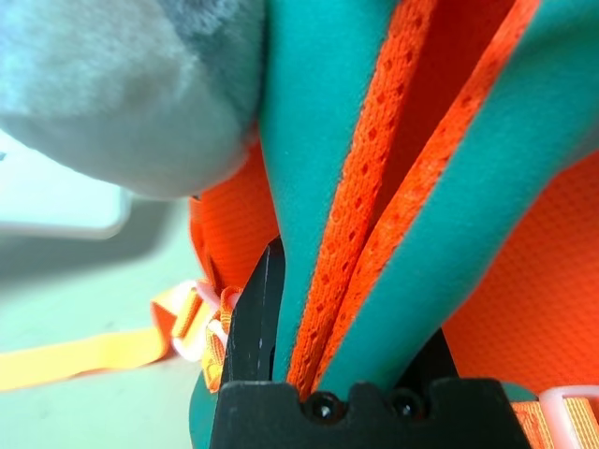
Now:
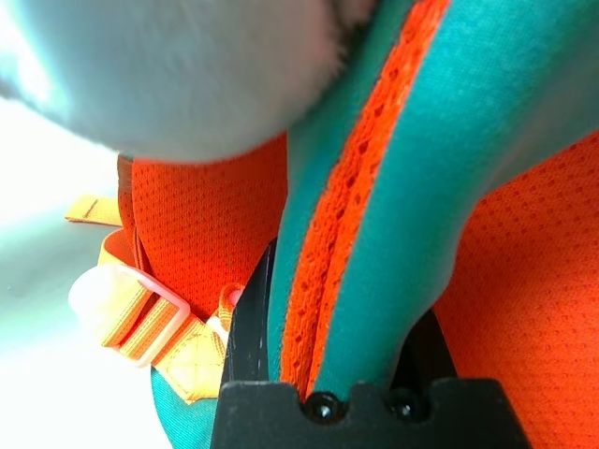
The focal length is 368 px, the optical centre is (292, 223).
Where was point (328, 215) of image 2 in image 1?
moved
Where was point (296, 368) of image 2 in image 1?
moved
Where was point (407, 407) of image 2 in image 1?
on the gripper
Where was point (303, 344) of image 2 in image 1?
moved
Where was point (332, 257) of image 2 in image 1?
moved
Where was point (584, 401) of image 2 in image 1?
out of view
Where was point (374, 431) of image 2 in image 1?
on the gripper
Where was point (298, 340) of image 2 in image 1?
moved
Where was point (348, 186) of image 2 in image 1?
moved
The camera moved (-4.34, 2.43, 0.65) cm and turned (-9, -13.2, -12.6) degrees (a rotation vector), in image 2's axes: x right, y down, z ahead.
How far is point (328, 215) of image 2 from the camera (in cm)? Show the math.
Same point in image 1: it moved, so can't triangulate
Depth ≈ 6.4 cm
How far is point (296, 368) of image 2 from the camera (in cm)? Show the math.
Same point in image 1: it moved, so can't triangulate
Depth ≈ 7.2 cm
